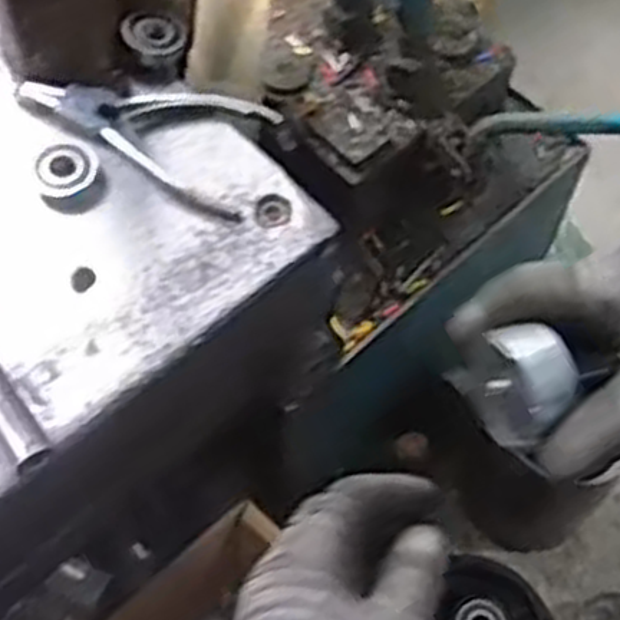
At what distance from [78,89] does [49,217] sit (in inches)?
2.86

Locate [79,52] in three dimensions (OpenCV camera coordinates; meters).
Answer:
(-0.122, -0.136, 0.595)

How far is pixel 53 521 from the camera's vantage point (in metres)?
0.618

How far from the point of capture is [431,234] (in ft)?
2.708

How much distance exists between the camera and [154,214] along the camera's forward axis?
22.95 inches

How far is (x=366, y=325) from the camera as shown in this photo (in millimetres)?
762

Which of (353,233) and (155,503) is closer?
(353,233)

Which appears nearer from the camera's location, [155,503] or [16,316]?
[16,316]

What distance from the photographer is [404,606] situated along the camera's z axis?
1.403 feet

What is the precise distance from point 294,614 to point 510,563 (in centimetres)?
58.1

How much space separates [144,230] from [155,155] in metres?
0.044

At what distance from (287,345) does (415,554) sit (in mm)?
218

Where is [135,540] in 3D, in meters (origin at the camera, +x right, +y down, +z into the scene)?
(-0.140, 0.185, 0.883)

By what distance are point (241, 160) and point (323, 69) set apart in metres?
0.169

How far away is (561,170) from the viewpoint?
0.851 meters

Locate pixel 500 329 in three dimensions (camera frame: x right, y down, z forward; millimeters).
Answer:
(78, 8, 453)

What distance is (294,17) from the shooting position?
76.6 centimetres

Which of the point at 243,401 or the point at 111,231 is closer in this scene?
the point at 111,231

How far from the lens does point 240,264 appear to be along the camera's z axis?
0.568 metres

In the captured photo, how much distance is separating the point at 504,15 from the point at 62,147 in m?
0.915

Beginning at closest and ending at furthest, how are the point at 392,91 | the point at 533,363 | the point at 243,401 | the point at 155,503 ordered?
the point at 533,363
the point at 243,401
the point at 392,91
the point at 155,503

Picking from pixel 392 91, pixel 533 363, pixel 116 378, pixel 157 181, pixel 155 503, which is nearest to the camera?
pixel 533 363

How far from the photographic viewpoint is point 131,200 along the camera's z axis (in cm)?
58.6
